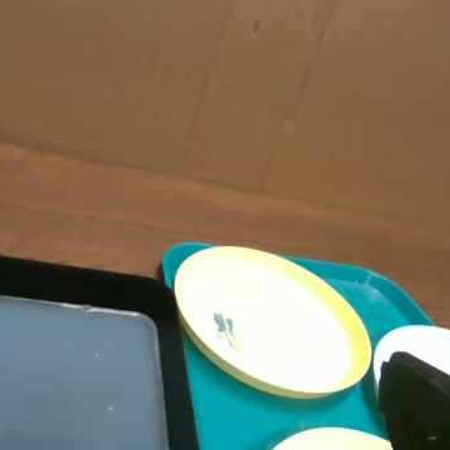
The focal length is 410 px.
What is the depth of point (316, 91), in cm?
60.4
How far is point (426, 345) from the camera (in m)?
0.390
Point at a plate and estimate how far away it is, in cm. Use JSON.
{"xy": [274, 325], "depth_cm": 38.1}
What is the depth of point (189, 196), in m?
0.584
